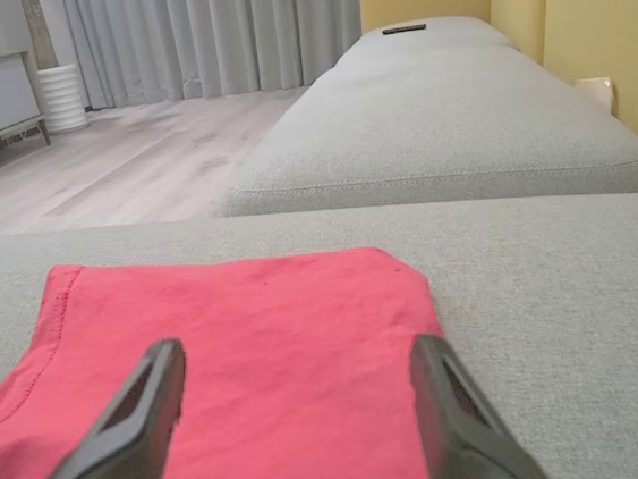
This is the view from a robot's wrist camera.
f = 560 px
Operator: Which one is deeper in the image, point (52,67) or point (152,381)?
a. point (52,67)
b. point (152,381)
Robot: a.
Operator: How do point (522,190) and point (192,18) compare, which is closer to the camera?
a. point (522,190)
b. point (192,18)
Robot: a.
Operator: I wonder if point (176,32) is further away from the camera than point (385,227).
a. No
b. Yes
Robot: b.
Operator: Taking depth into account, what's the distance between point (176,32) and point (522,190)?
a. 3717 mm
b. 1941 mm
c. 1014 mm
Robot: a.
